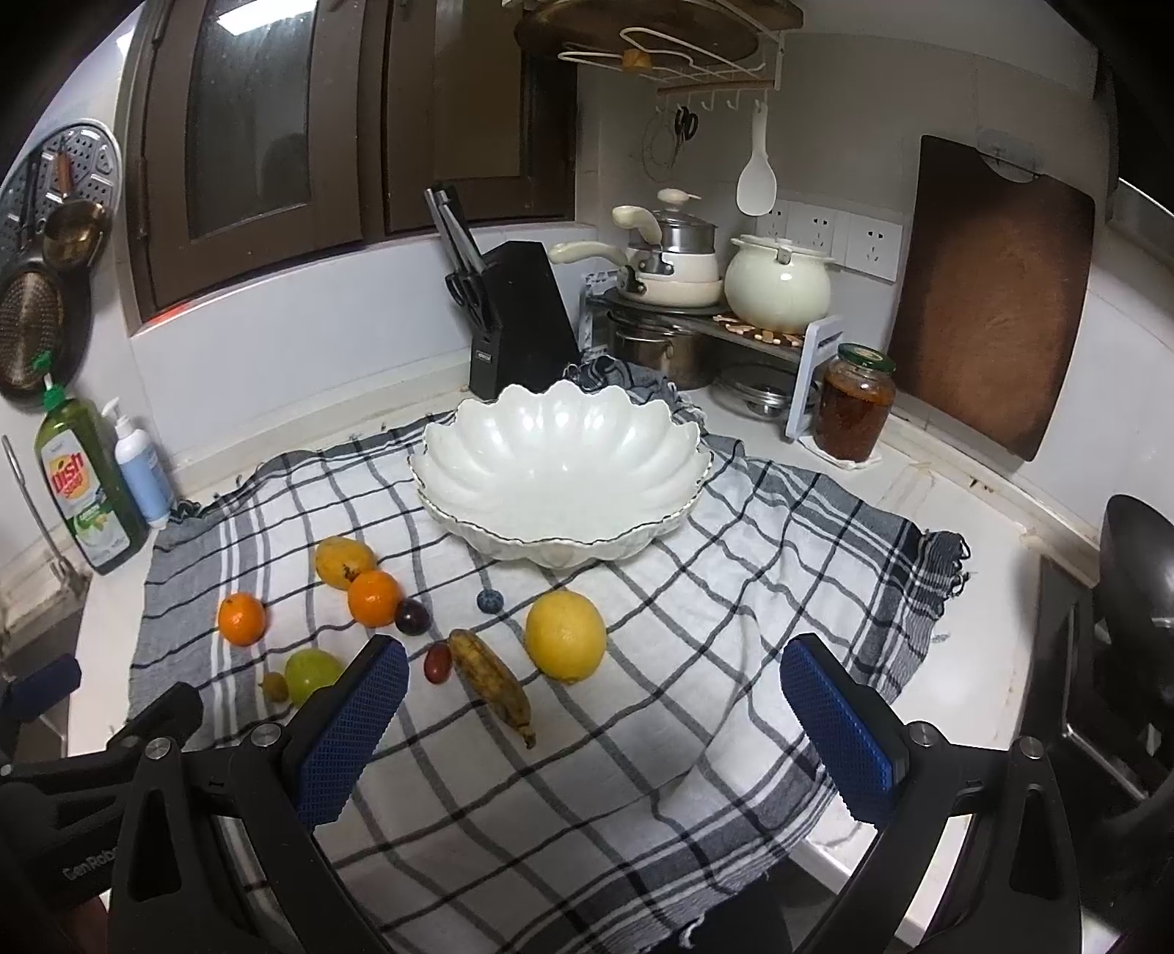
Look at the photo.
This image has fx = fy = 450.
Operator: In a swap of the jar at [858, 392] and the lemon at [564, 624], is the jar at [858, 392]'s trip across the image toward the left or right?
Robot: left
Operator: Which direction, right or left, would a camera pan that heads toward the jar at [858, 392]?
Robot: right
